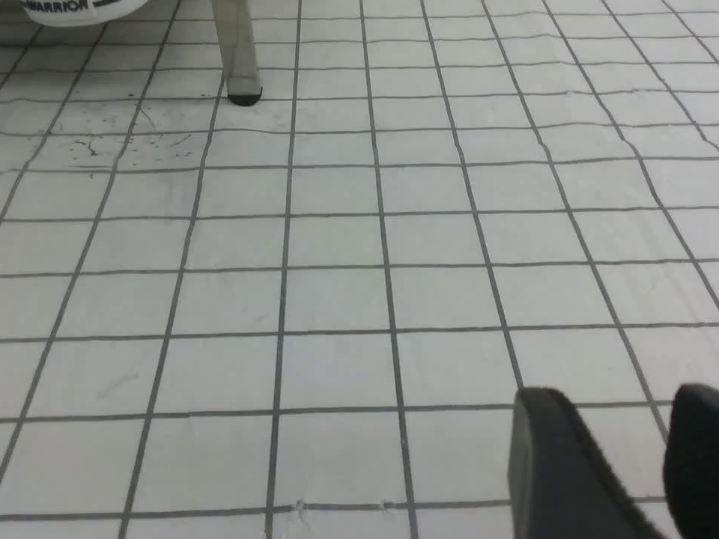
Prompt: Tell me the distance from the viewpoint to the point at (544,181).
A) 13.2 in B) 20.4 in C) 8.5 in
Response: A

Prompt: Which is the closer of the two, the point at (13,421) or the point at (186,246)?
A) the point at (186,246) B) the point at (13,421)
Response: B

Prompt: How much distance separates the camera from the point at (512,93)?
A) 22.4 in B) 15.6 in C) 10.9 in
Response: B

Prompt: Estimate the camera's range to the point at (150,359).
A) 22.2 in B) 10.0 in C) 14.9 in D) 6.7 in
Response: B

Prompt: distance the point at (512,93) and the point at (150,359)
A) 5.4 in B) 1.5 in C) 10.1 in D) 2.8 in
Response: C

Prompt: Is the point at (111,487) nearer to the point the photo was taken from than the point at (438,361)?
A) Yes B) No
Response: A

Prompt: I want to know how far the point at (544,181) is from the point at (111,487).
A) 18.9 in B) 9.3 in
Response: B

